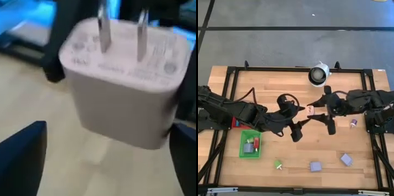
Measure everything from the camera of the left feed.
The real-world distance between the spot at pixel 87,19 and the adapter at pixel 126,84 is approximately 4.0 centimetres.
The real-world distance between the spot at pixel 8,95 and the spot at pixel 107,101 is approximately 55.2 centimetres.
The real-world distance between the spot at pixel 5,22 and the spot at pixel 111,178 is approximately 244.4 centimetres.
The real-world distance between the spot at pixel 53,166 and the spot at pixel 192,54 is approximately 44.2 centimetres.
